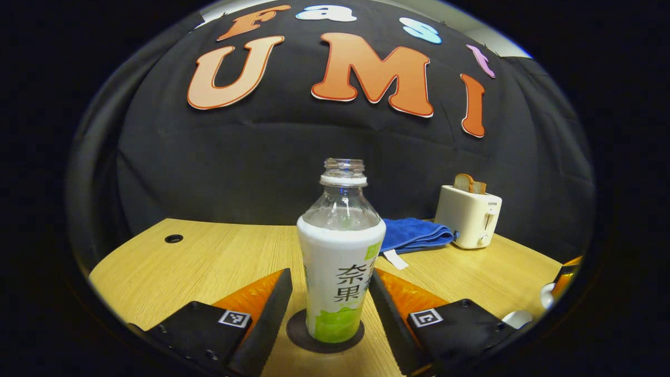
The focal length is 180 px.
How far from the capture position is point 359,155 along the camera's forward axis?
449mm

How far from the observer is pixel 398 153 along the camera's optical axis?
18.32 inches

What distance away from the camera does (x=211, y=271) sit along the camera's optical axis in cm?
21.5

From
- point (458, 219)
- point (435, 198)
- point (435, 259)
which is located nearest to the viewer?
point (435, 259)

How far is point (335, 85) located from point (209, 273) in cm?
53.4

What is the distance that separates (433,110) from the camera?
435 mm

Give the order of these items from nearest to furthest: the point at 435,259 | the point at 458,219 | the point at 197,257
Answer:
1. the point at 197,257
2. the point at 435,259
3. the point at 458,219

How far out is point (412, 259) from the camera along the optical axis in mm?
318

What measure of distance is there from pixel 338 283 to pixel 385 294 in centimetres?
3.7

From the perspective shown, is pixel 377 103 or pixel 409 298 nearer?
pixel 409 298

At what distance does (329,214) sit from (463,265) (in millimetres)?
376

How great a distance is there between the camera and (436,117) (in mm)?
444

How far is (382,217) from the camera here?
0.522 meters

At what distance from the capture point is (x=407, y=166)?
480 millimetres

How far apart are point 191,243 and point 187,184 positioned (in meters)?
0.209

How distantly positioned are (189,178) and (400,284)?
0.547 meters

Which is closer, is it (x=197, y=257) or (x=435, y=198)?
(x=197, y=257)

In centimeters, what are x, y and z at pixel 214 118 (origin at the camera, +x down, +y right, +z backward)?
(-21.7, -31.5, -35.7)

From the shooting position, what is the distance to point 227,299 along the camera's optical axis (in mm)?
82

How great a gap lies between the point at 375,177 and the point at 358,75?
12.91 inches

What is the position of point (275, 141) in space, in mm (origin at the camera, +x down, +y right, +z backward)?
(-132, -144, -400)

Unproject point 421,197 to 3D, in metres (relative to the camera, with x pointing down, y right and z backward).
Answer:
(0.031, 0.280, -0.523)
